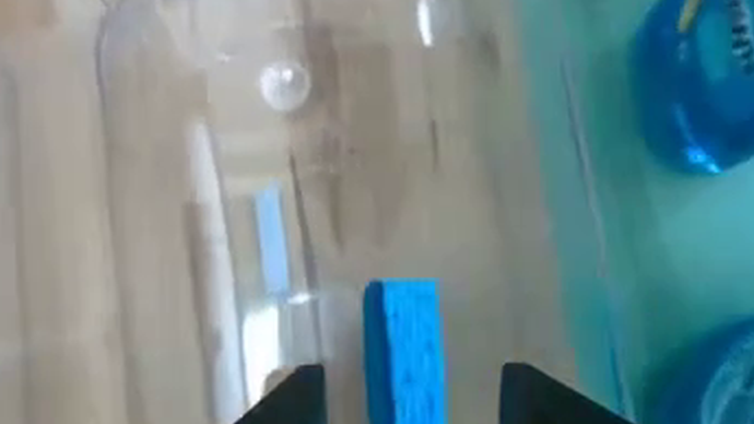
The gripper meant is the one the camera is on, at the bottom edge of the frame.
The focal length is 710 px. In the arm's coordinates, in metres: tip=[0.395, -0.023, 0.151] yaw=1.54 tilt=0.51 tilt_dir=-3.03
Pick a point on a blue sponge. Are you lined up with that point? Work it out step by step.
Blue sponge: pixel (405, 392)
Going straight down, the gripper lands at: (427, 398)
Gap right in the picture ≈ -0.005 m
Gap up in the picture ≈ 0.001 m
Picture right, in the arm's axes = (cos(yaw), sin(yaw)) = (cos(1.54), sin(1.54)) = (0.031, 1.000)
Picture up, in the arm's axes = (-sin(yaw), cos(yaw)) = (-1.000, 0.031)
Move = gap right × picture right + gap up × picture up = -0.005 × (0.031, 1.000) + 0.001 × (-1.000, 0.031) = (-0.001, -0.005) m
Goal = tip + move = (0.395, -0.023) + (-0.001, -0.005) = (0.394, -0.028) m
Distance to move = √((-0.001)² + (-0.005)²) = 0.005 m
Lined up (within 0.02 m)? 0.005 < 0.02, so yes
